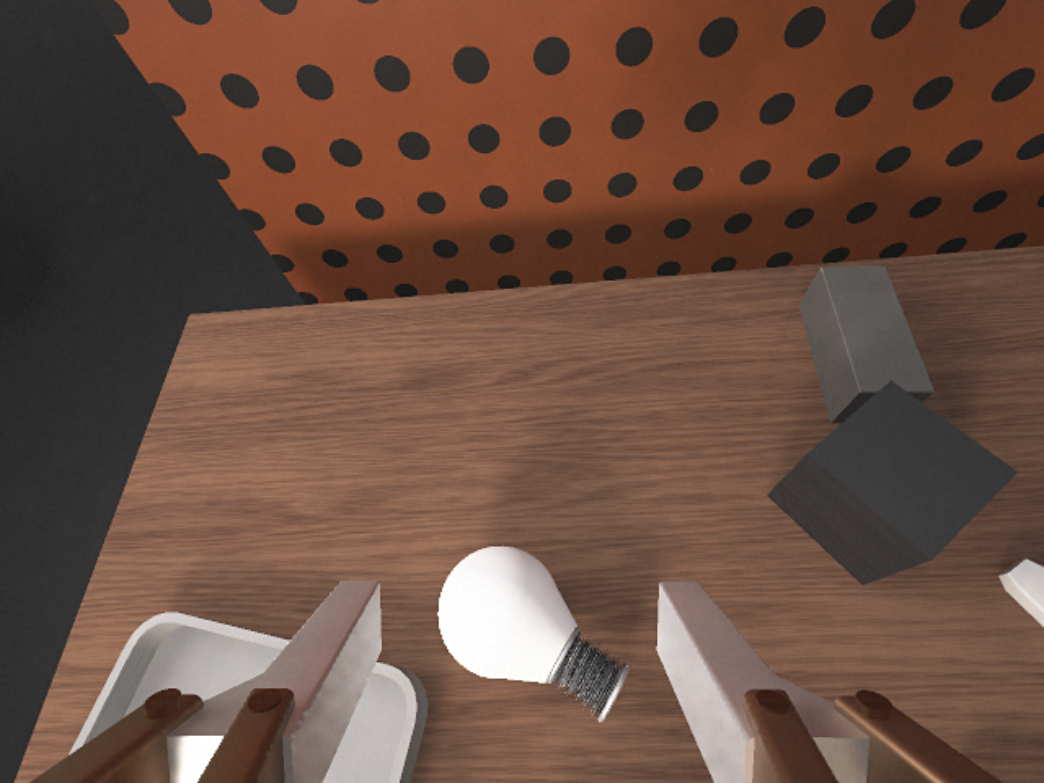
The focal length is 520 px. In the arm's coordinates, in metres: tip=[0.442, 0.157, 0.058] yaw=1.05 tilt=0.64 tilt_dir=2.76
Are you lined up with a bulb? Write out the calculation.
Bulb: at (522, 627)
Going straight down, the gripper lands at: (544, 646)
Offset right in the picture ≈ -0.008 m
Offset up in the picture ≈ 0.007 m
Picture right, in the arm's axes = (cos(yaw), sin(yaw)) = (cos(1.05), sin(1.05)) = (0.498, 0.867)
Picture up, in the arm's axes = (-sin(yaw), cos(yaw)) = (-0.867, 0.498)
Move = offset right · picture right + offset up · picture up = -0.008 · (0.498, 0.867) + 0.007 · (-0.867, 0.498) = (-0.010, -0.003) m
New position = tip + move = (0.442, 0.157) + (-0.010, -0.003) = (0.432, 0.154) m
Distance to move = √((-0.010)² + (-0.003)²) = 0.010 m
Lined up (within 0.02 m)? 0.010 < 0.02, so yes
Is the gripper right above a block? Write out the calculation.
Block: at (889, 486)
Going straight down, the gripper lands at: (544, 646)
Offset right in the picture ≈ 0.142 m
Offset up in the picture ≈ 0.057 m
Picture right, in the arm's axes = (cos(yaw), sin(yaw)) = (cos(1.05), sin(1.05)) = (0.498, 0.867)
Picture up, in the arm's axes = (-sin(yaw), cos(yaw)) = (-0.867, 0.498)
Move = offset right · picture right + offset up · picture up = 0.142 · (0.498, 0.867) + 0.057 · (-0.867, 0.498) = (0.021, 0.151) m
New position = tip + move = (0.442, 0.157) + (0.021, 0.151) = (0.463, 0.308) m
Distance to move = √(0.021² + 0.151²) = 0.152 m
Lined up (within 0.02 m)? 0.152 ≥ 0.02, so no
